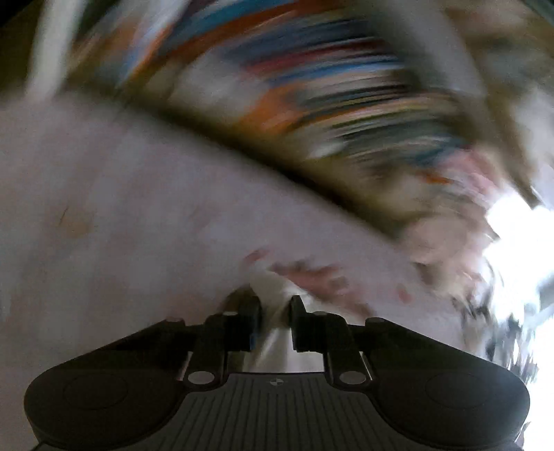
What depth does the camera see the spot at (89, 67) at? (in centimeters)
Its depth is about 19 centimeters.
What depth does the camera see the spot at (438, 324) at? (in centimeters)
Its depth is about 38 centimeters.
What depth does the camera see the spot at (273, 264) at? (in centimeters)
Its depth is about 24 centimeters.
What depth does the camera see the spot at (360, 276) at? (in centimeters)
Its depth is about 31 centimeters.
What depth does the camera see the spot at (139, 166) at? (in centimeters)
Its depth is about 21 centimeters.
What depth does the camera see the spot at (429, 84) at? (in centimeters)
Its depth is about 25 centimeters.
